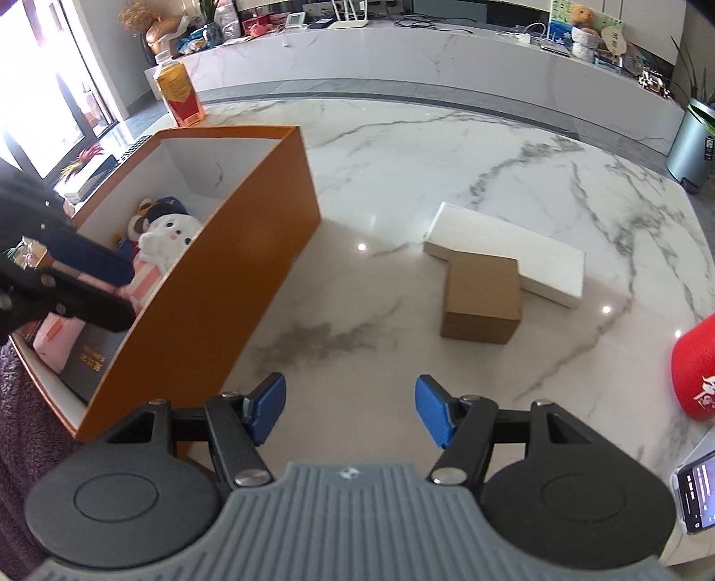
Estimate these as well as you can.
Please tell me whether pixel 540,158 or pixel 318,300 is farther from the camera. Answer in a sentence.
Out of pixel 540,158 and pixel 318,300, the one further from the camera is pixel 540,158.
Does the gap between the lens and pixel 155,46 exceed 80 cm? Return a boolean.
true
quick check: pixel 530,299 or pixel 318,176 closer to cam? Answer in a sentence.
For pixel 530,299 versus pixel 318,176, closer to the camera is pixel 530,299.
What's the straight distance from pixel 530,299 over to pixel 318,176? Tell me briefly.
The 3D distance between pixel 530,299 and pixel 318,176 comes to 28.3 cm.
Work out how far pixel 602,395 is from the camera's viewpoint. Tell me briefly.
The photo places pixel 602,395 at a depth of 21.5 cm.
